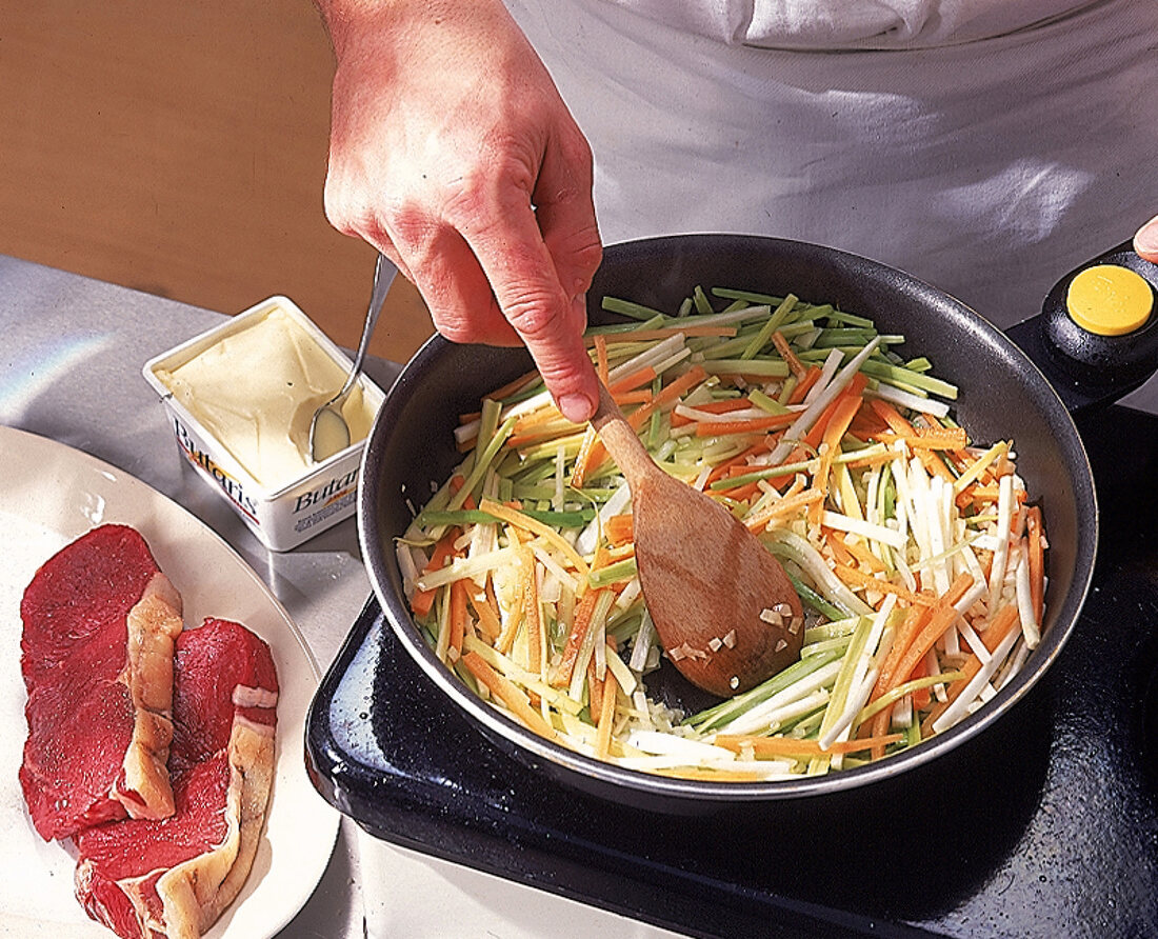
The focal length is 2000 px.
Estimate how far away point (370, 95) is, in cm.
63.7
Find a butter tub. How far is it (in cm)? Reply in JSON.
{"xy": [265, 419], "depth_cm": 83.8}
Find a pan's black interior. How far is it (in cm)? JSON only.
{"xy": [660, 287], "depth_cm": 72.7}
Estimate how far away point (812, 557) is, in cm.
68.0
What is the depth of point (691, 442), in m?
0.715
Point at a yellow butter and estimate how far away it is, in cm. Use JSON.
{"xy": [265, 394], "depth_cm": 84.5}
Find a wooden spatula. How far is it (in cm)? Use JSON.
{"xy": [702, 573], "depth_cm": 64.9}
